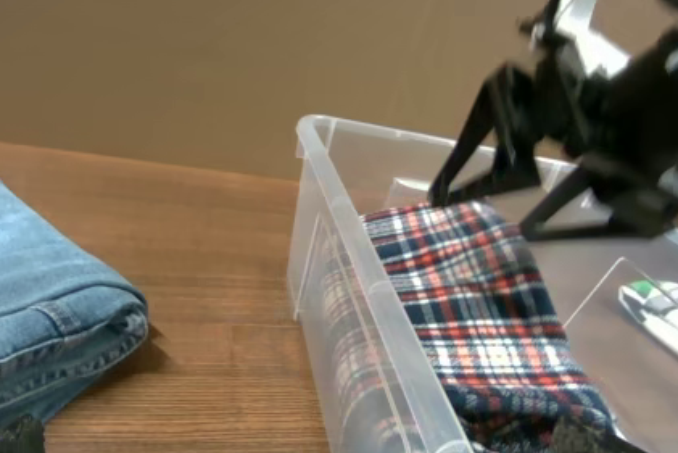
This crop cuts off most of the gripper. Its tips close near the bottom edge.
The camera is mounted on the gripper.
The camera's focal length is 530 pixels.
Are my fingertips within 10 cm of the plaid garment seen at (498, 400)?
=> Nope.
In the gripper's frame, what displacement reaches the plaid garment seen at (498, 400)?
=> Right by 10.6 cm, then down by 12.0 cm, then forward by 14.6 cm.
